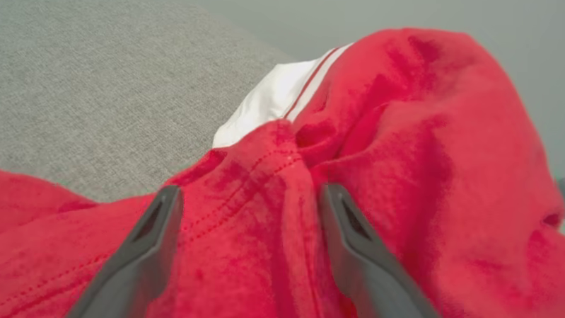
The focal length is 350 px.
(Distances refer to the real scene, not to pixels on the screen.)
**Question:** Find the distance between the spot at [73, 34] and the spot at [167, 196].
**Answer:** ~7.7 inches.

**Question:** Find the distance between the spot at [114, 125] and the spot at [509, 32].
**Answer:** ~16.7 inches.

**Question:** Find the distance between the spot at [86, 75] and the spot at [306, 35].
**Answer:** ~16.5 inches.

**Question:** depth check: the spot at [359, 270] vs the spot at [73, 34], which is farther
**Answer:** The spot at [73, 34].

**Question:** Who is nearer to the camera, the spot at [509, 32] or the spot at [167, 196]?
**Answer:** The spot at [167, 196].

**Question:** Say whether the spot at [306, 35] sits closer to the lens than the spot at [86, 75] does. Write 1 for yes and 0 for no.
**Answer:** 0

